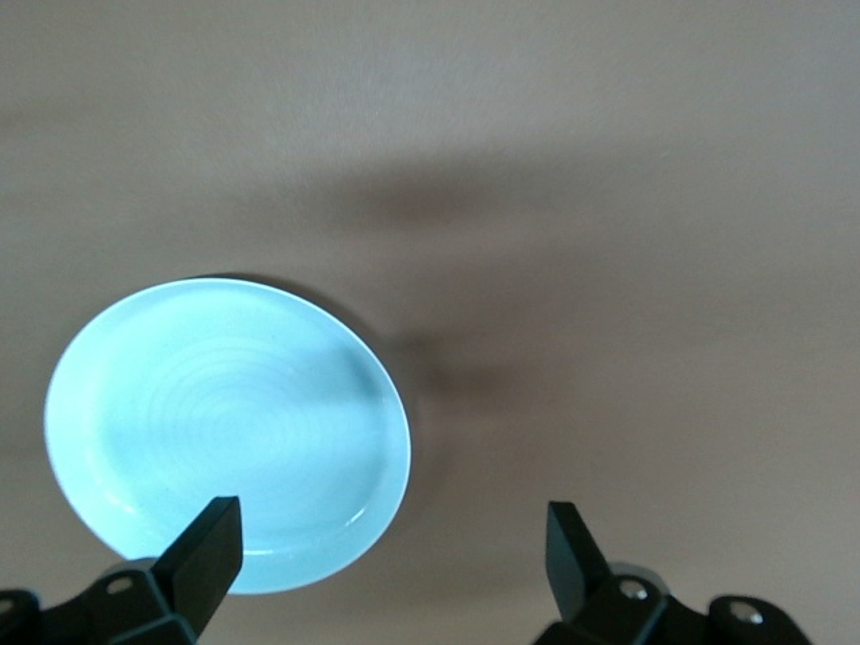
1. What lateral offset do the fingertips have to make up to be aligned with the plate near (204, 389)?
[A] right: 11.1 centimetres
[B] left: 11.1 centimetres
[B] left: 11.1 centimetres
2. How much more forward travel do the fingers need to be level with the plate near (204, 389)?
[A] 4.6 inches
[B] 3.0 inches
[A] 4.6 inches
